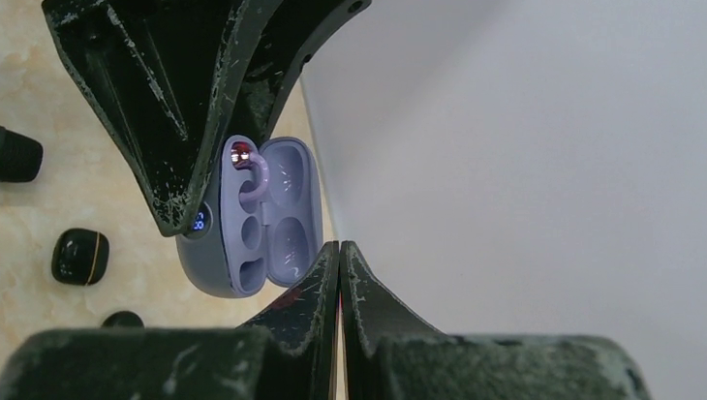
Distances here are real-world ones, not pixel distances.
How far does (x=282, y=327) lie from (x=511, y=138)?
22.87 inches

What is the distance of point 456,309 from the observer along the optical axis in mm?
621

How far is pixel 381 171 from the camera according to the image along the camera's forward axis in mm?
718

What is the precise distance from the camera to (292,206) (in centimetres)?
17.4

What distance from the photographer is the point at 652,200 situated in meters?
0.492

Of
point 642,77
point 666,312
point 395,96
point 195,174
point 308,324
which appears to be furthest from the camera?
point 395,96

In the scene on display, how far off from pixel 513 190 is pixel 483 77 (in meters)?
0.176

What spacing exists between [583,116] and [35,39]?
2.131ft

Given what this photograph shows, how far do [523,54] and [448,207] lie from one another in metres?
0.245

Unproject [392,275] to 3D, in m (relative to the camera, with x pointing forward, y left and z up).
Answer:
(0.688, -0.064, -0.123)

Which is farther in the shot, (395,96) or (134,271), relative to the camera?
(395,96)

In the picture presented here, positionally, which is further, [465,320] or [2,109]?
[465,320]

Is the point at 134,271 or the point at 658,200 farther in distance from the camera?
the point at 658,200

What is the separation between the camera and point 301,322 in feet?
0.264

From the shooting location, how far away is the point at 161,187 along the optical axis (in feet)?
0.479

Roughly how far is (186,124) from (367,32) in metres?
0.683

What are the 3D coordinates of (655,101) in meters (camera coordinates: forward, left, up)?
(0.499, -0.363, 0.119)

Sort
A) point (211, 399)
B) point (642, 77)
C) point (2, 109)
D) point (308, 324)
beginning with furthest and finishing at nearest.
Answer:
point (642, 77), point (2, 109), point (308, 324), point (211, 399)

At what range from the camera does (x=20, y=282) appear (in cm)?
35.6

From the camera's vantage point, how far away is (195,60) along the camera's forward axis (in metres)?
0.139

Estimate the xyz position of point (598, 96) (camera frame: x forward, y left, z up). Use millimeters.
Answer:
(535, -315, 134)

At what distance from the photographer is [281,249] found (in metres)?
0.176

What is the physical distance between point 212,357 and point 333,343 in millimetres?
49
